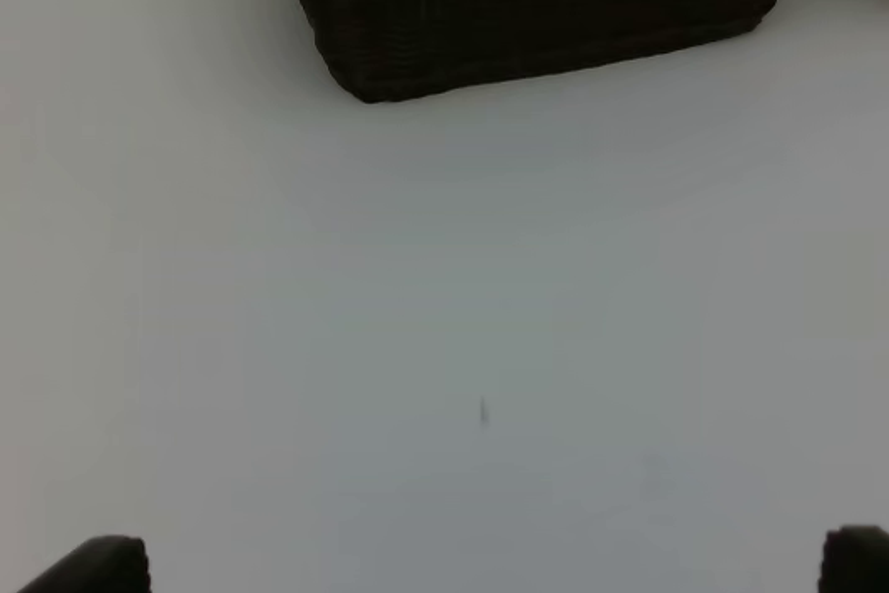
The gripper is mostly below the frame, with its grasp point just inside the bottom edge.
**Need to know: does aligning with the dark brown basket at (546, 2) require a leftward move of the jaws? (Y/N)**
N.

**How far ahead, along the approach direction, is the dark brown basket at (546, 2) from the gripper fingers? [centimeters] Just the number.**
39.3

